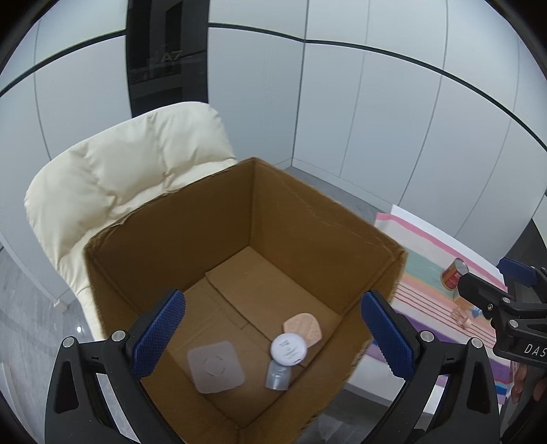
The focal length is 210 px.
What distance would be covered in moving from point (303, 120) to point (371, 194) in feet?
2.393

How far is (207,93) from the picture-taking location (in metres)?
0.798

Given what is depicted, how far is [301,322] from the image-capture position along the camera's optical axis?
33.9 centimetres

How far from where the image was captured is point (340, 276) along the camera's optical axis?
1.084 feet

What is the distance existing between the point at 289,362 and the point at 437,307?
344 millimetres

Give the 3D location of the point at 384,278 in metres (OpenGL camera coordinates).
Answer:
(0.147, -0.063, -0.243)

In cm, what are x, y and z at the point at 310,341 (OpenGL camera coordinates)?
(6.5, -18.6, -31.6)

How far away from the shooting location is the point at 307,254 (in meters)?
0.363

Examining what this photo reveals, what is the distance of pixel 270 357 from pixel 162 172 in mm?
451

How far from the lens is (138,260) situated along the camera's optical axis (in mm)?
253

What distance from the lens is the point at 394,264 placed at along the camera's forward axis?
234 millimetres

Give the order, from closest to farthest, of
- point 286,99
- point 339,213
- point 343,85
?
point 339,213 → point 343,85 → point 286,99

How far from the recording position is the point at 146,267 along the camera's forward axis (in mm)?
270

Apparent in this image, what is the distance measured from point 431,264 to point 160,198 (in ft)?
1.955

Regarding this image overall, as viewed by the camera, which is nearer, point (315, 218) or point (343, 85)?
point (315, 218)

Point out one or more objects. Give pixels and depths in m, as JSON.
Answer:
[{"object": "white cap", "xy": [285, 355], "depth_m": 0.286}, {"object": "cardboard box", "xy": [164, 259], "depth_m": 0.296}]

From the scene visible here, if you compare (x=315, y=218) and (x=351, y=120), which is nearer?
(x=315, y=218)

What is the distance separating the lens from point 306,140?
1.458 meters
